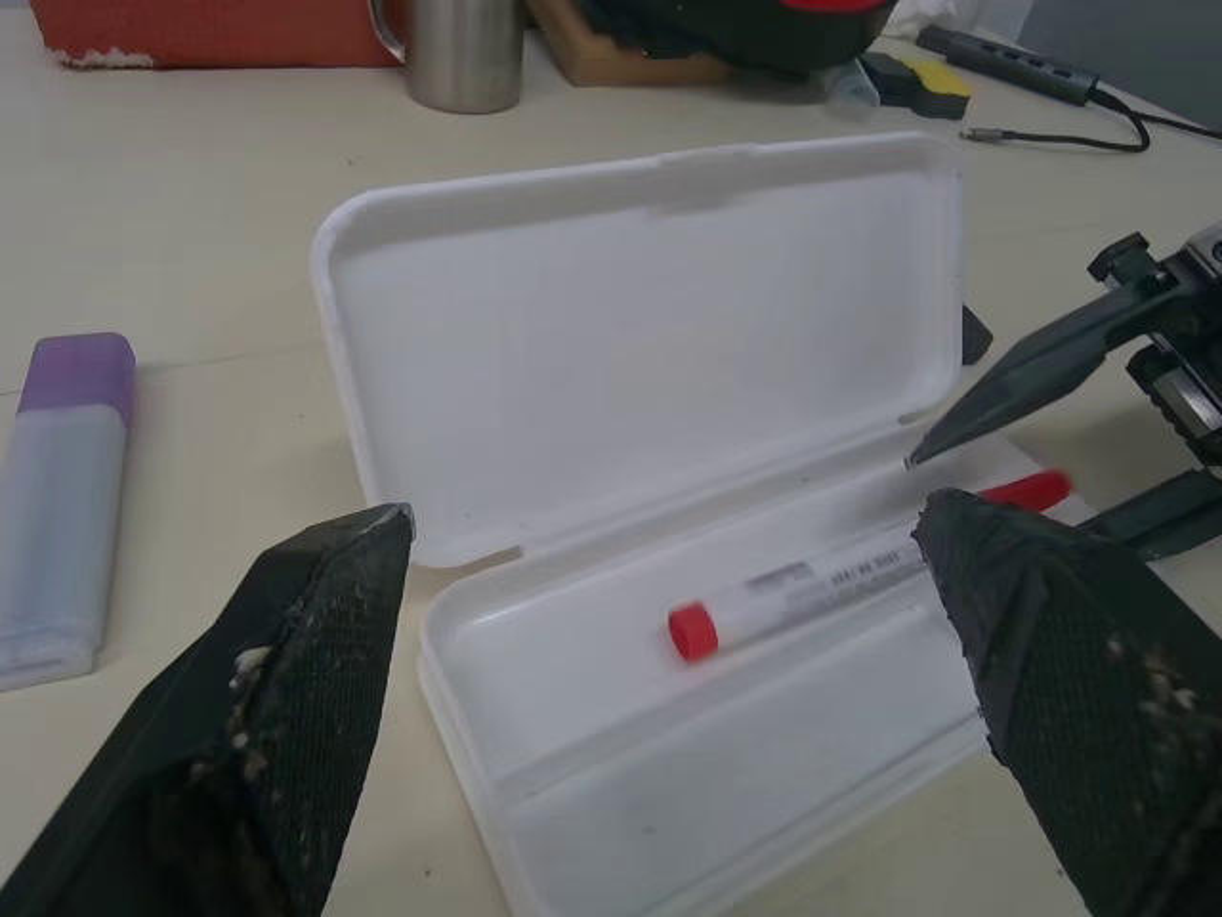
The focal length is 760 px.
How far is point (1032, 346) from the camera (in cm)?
22.9
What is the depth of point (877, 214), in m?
0.233
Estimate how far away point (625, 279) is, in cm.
20.1
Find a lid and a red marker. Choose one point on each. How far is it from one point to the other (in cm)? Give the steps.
Lid: at (583, 348), depth: about 20.1 cm
Red marker: at (812, 587), depth: about 22.2 cm
Difference across the image: about 9.4 cm
Depth difference = 22.2 - 20.1 = 2.1 cm
Total distance = sqrt(difference across the image^2 + depth difference^2) = sqrt(9.4^2 + 2.1^2) = 9.6 cm
